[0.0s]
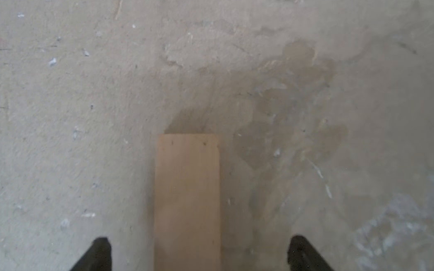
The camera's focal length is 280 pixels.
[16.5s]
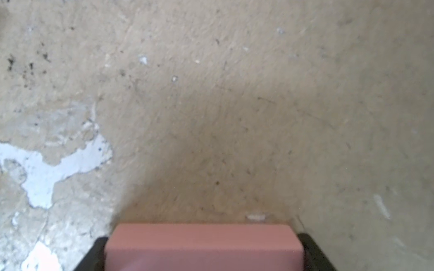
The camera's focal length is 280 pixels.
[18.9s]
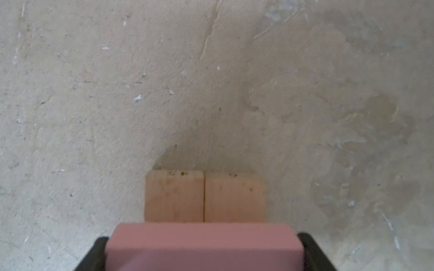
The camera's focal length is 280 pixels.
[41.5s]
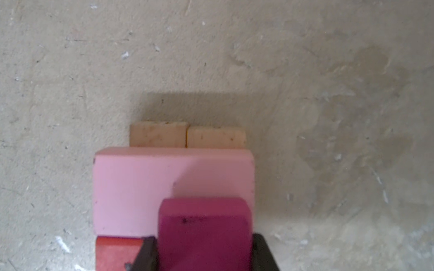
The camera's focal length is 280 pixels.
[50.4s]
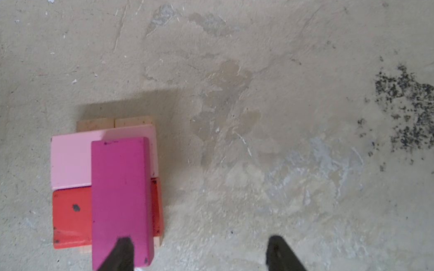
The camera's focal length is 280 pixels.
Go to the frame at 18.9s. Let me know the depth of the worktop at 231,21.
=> Close to 127mm.
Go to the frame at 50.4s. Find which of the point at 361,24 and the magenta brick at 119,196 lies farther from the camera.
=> It's the point at 361,24.
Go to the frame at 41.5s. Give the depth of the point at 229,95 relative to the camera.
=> 129mm from the camera.
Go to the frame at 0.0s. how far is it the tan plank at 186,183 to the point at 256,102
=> The distance is about 45mm.
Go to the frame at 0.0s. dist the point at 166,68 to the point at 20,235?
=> approx 91mm
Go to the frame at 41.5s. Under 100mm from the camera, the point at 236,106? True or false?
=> False
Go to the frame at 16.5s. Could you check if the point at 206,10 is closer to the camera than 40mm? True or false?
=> False
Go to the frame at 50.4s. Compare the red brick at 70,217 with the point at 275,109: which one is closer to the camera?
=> The red brick at 70,217 is in front.
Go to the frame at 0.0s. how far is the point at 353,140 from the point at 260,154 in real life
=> They're about 41mm apart.
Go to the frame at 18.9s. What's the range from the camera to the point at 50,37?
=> The depth is 122mm.
